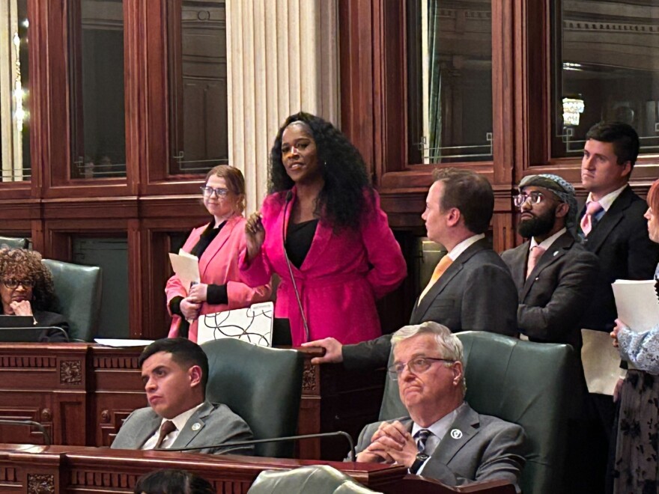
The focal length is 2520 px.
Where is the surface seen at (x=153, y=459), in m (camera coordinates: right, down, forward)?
(-0.43, 0.52, 6.17)

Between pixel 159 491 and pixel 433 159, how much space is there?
6661mm

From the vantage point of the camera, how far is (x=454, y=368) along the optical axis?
6629 mm

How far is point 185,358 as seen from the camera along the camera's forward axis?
7465mm

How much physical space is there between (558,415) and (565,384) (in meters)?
0.09

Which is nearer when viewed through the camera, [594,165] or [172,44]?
[594,165]

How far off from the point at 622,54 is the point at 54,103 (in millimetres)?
4667

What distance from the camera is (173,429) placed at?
294 inches

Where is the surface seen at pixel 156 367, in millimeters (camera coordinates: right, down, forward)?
(-515, 359, 7512)

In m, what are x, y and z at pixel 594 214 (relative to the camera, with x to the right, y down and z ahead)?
(0.92, -0.11, 8.73)

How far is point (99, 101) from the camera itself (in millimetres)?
14156

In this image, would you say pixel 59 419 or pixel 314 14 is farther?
pixel 314 14

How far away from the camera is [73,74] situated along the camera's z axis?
14273 mm

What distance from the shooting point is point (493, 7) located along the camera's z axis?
1092 cm

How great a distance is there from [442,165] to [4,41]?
14.0 ft

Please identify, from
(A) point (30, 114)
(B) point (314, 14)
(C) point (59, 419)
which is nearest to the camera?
(C) point (59, 419)

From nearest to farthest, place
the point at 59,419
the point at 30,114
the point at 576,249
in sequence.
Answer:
the point at 576,249, the point at 59,419, the point at 30,114

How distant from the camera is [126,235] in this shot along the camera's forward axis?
45.3 ft

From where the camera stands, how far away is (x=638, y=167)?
9.85 metres

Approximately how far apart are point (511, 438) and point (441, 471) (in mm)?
220

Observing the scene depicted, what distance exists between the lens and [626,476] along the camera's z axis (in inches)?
305

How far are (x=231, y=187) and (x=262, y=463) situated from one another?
4416 mm

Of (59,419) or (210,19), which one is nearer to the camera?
(59,419)
